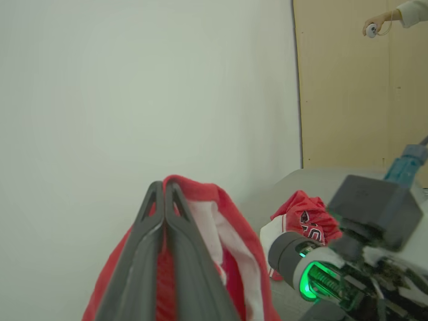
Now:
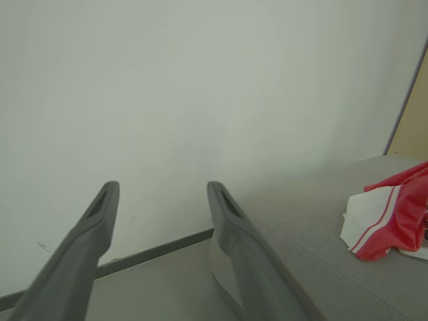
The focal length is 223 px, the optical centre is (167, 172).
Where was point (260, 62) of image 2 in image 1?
[173, 134]
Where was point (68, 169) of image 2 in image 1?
[28, 274]
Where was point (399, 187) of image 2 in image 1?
[285, 215]
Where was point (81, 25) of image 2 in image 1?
[18, 153]
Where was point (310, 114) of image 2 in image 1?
[228, 157]
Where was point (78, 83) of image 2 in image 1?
[24, 197]
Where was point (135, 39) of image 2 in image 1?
[66, 150]
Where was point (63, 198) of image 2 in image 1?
[29, 302]
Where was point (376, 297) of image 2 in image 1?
[292, 306]
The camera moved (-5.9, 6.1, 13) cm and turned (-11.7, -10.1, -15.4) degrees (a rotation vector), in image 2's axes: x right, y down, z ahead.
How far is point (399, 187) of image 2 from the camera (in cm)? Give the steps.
Match in image 1: (285, 215)
Lens distortion: too large to triangulate
Depth ≈ 38.6 cm
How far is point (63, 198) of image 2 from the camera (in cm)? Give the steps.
Match in image 1: (29, 302)
Lens distortion: too large to triangulate
Depth ≈ 59.5 cm
